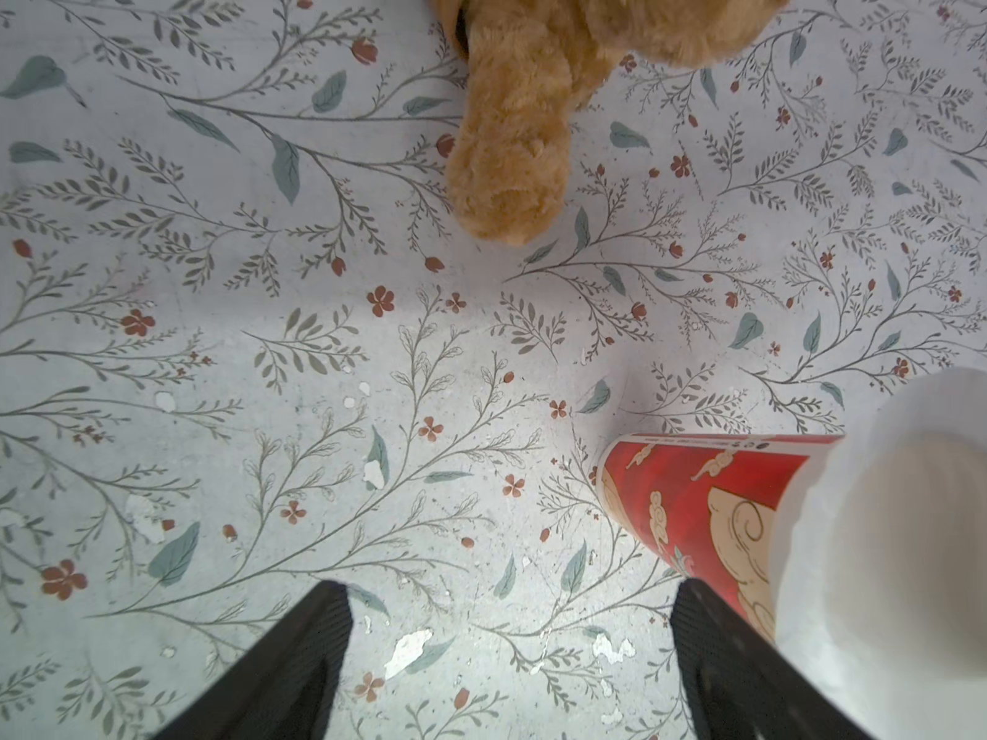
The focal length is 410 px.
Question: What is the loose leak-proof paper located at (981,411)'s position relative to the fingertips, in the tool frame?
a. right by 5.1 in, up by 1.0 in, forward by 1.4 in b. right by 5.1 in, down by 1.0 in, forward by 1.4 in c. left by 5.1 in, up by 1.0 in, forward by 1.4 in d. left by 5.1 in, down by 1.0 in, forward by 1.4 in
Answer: a.

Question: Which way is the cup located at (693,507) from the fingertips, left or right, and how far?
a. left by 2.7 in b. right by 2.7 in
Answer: b.

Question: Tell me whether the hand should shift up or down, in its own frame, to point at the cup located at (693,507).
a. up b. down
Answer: b.

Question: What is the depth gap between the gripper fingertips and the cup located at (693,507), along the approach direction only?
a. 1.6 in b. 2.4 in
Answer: b.

